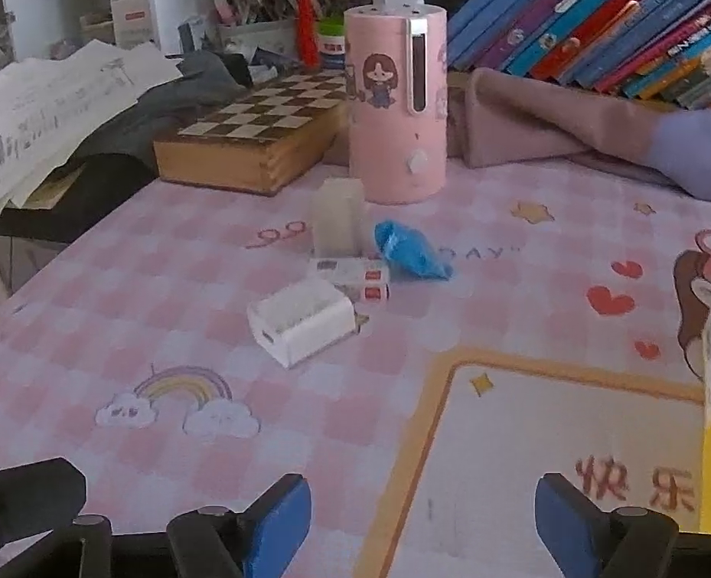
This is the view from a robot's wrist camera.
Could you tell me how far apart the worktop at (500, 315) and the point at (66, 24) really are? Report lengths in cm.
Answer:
approximately 114 cm
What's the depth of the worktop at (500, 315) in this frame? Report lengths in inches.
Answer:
approximately 14 in
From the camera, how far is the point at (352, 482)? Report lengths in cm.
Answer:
approximately 27 cm
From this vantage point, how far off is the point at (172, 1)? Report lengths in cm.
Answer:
approximately 80 cm
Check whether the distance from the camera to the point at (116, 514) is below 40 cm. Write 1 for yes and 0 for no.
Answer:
1
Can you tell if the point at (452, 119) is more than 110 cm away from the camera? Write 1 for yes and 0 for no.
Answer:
0
